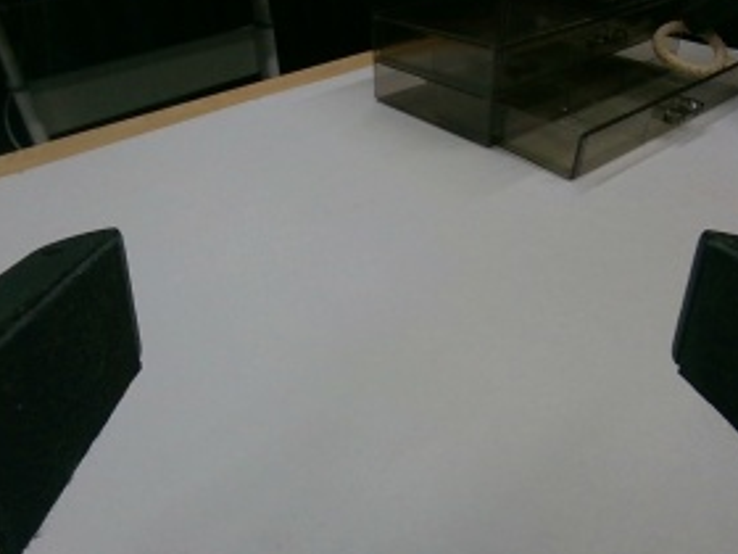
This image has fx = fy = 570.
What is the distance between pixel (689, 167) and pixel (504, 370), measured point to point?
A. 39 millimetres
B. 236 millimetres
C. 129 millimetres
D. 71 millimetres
B
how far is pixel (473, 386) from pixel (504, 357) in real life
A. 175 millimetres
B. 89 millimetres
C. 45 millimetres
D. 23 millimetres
D
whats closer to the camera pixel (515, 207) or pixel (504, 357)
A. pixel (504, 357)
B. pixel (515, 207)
A
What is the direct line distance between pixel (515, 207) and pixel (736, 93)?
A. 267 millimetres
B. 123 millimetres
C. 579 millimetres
A
